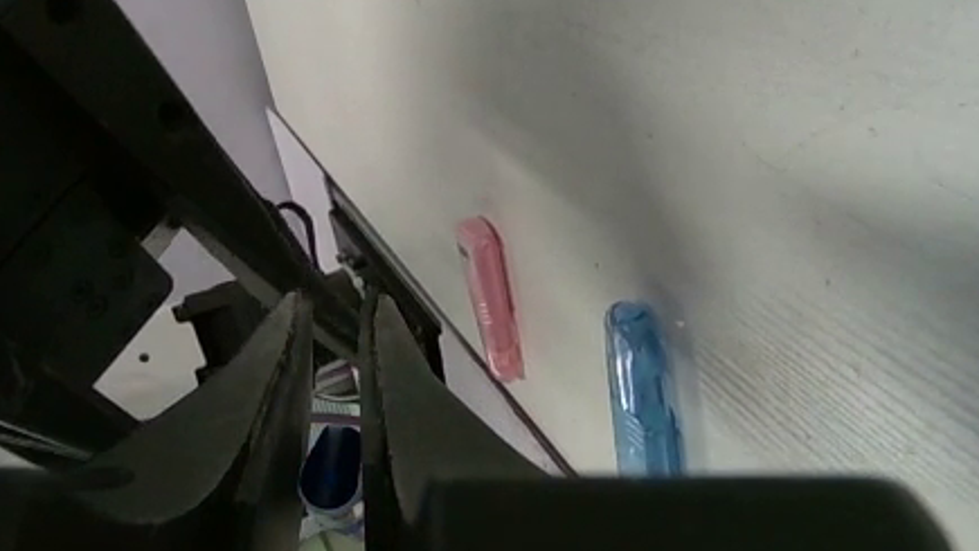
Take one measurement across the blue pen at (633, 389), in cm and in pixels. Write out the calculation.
True size ≈ 1.9 cm
Edges: (610, 392), (666, 387)
Size in pixels = √((666 − 610)² + (392 − 387)²) = 56 px
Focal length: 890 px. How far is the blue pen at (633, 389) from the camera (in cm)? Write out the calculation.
Depth = focal length × true size / size in pixels = 890 × 1.9 / 56 = 30.2 cm
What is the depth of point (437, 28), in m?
0.36
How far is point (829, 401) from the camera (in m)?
0.21
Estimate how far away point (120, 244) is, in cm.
22.5
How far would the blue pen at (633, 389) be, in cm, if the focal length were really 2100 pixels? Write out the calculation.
Depth = focal length × true size / size in pixels = 2100 × 1.9 / 56 = 71.2 cm
